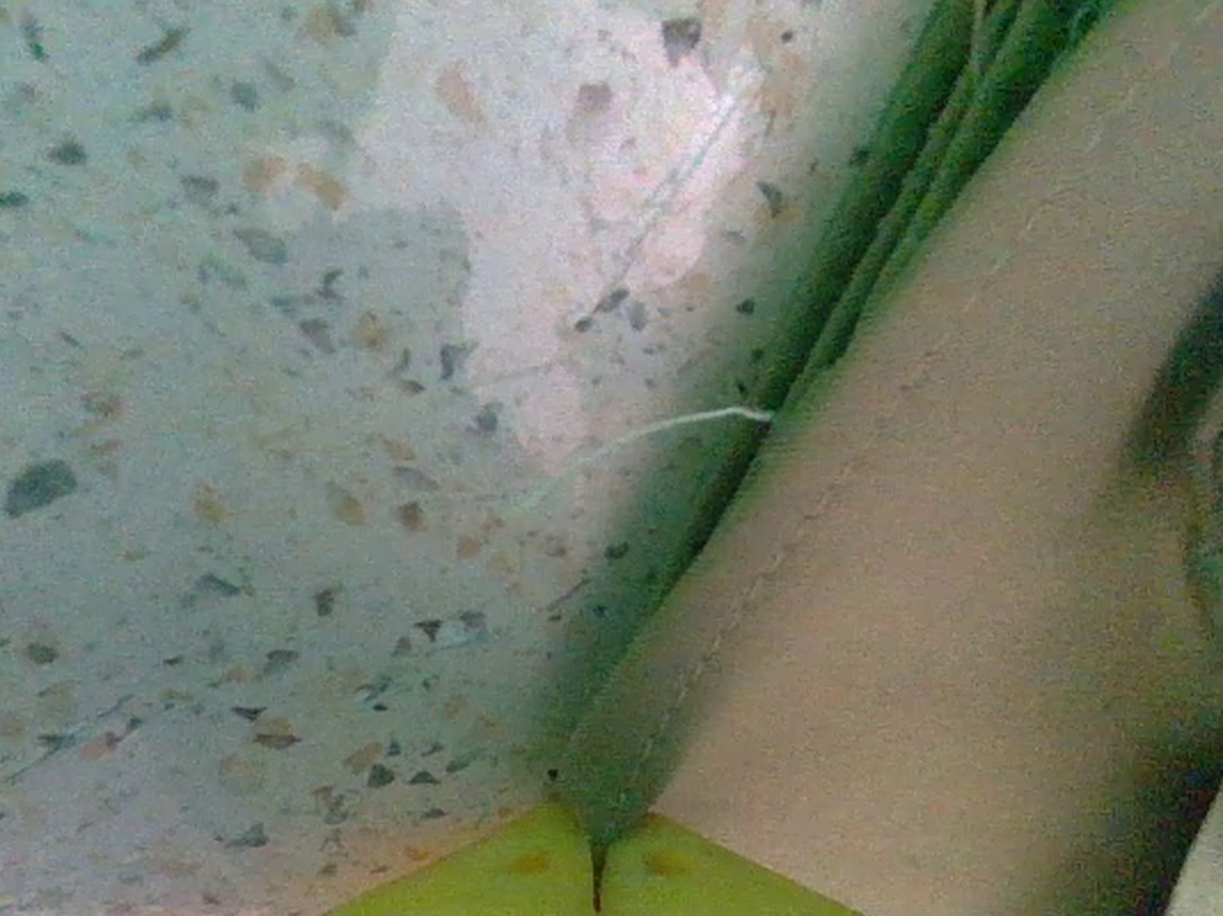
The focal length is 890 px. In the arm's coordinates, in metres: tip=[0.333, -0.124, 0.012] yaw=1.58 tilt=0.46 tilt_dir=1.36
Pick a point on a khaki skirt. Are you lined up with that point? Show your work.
Khaki skirt: at (951, 564)
Where the gripper would land: (594, 864)
Error right in the image ≈ 0.038 m
Error up in the image ≈ 0.028 m
Image right, in the arm's axes = (cos(yaw), sin(yaw)) = (cos(1.58), sin(1.58)) = (-0.009, 1.000)
Image up, in the arm's axes = (-sin(yaw), cos(yaw)) = (-1.000, -0.009)
Move = error right × image right + error up × image up = 0.038 × (-0.009, 1.000) + 0.028 × (-1.000, -0.009) = (-0.028, 0.038) m
Target = tip + move = (0.333, -0.124) + (-0.028, 0.038) = (0.305, -0.086) m
Distance to move = √((-0.028)² + 0.038²) = 0.047 m
Lined up (within 0.02 m)? 0.047 ≥ 0.02, so no
